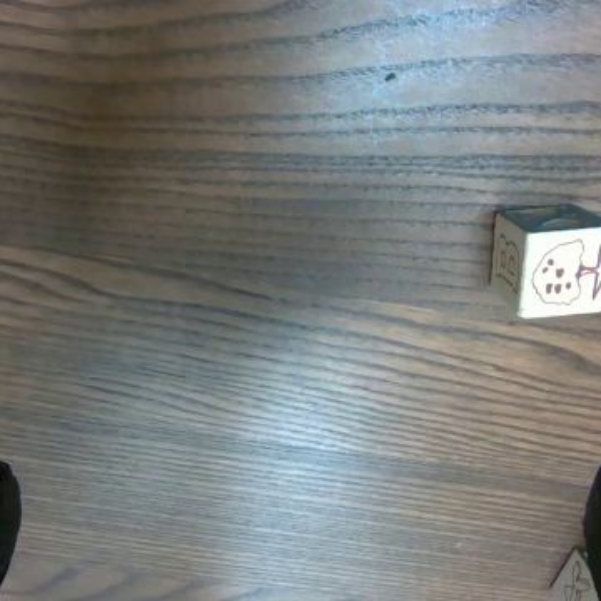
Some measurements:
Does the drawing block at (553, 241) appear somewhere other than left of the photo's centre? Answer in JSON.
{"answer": "yes"}

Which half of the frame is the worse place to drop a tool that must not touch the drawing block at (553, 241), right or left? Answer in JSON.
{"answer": "right"}

